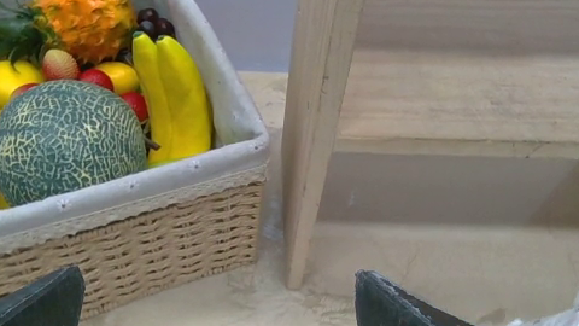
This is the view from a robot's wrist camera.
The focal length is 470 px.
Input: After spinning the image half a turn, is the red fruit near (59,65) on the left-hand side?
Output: no
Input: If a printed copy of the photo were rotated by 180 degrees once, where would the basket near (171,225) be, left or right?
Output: right
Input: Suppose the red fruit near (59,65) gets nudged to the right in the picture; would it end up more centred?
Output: yes
